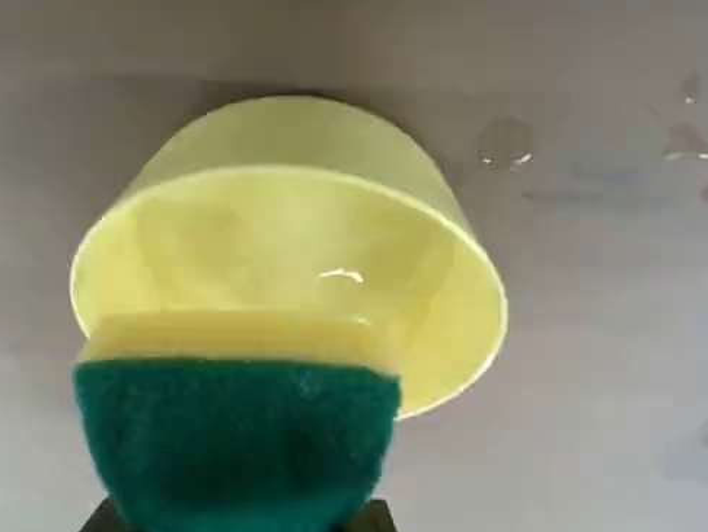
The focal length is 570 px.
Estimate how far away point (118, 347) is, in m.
0.103
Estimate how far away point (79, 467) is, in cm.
38.0
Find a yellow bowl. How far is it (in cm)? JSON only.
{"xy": [284, 204], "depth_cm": 17.3}
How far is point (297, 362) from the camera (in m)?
0.103
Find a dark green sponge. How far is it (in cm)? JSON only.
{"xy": [236, 461], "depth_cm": 10.9}
